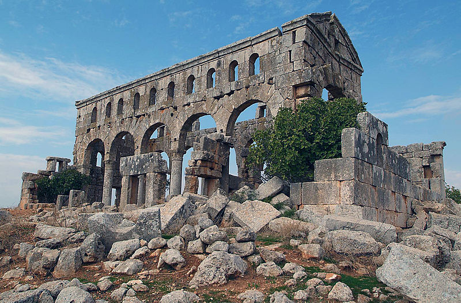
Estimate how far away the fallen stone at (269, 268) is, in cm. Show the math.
Endpoints: (255, 270), (282, 270)
Real size ≈ 37.6 cm
Apparent size = 282 - 255 = 27 px
Focal length ≈ 380 px
Distance = focal length * real size / apparent size = 380 * 37.6 / 27 = 529.2 cm
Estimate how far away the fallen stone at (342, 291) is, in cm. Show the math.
Endpoints: (327, 296), (353, 296)
Real size ≈ 31.5 cm
Apparent size = 353 - 327 = 26 px
Distance = focal length * real size / apparent size = 380 * 31.5 / 26 = 460.4 cm
